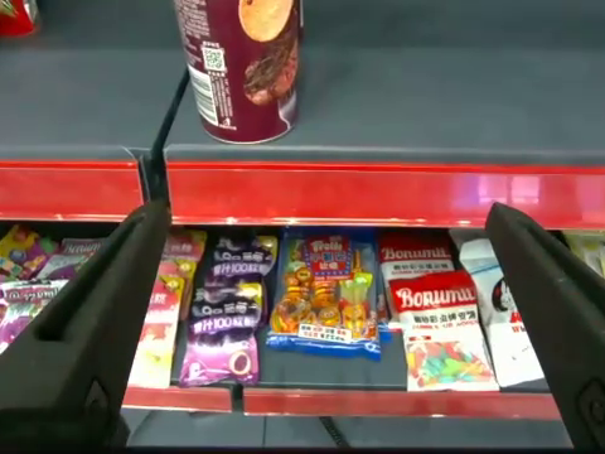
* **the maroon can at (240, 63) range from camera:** 222 millimetres
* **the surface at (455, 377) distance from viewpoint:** 570 millimetres
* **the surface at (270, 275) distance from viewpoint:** 666 millimetres
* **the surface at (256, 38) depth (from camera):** 215 millimetres
